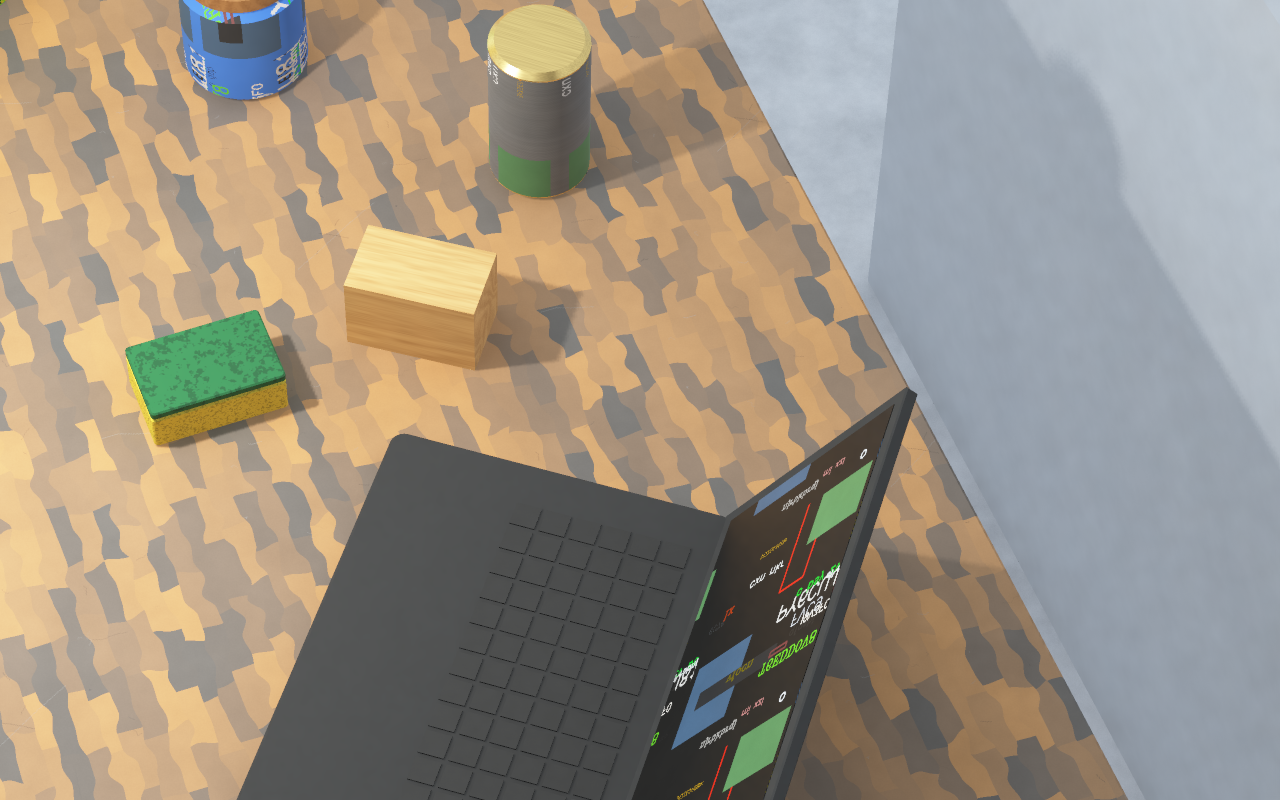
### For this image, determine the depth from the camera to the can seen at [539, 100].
2.39 m

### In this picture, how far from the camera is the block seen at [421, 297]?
2.35 m

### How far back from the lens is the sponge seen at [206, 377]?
2.34 m

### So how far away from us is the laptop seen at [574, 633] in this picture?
2.25 m

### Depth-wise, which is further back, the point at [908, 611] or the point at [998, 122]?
The point at [998, 122]

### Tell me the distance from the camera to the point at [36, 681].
2.24 m

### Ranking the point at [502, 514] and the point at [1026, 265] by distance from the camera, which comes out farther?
The point at [1026, 265]

